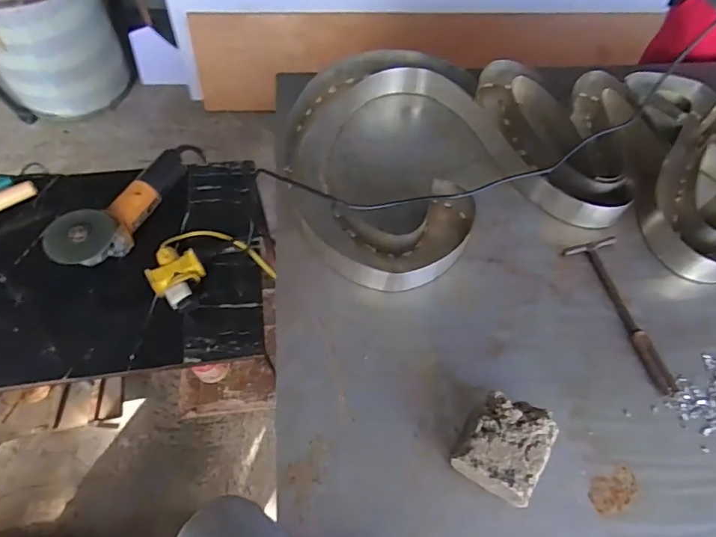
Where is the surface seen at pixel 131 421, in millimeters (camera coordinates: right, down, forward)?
(-593, 401, 1314)

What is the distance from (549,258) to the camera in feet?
2.315

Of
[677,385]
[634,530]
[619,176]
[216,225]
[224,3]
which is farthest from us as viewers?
[224,3]

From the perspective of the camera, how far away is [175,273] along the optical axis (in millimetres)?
819

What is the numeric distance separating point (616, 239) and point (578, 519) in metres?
0.389

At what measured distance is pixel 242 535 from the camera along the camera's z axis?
0.491 metres

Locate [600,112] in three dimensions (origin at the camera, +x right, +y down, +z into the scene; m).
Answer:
(0.406, -0.261, 0.819)

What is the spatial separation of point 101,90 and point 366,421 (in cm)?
171.0

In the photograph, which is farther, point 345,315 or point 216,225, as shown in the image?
point 216,225

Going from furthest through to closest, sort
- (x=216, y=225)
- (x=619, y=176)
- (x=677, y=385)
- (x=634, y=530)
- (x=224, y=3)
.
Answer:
1. (x=224, y=3)
2. (x=216, y=225)
3. (x=619, y=176)
4. (x=677, y=385)
5. (x=634, y=530)

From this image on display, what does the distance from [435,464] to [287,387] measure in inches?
7.63

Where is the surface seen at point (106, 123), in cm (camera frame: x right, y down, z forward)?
(-91.7, -52.9, 183.5)

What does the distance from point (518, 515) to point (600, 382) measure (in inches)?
8.04

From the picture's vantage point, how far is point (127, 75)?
1.831 m

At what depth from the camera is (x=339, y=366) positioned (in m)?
0.615

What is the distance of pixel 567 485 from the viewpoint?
553 millimetres

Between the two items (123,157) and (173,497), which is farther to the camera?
(123,157)

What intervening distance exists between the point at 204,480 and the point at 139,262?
2.250 feet

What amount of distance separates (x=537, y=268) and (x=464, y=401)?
0.226 m

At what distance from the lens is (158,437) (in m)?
1.299

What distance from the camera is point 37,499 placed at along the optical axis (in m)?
1.242

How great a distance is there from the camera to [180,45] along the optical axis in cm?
176.7

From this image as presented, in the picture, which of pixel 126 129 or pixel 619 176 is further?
pixel 126 129
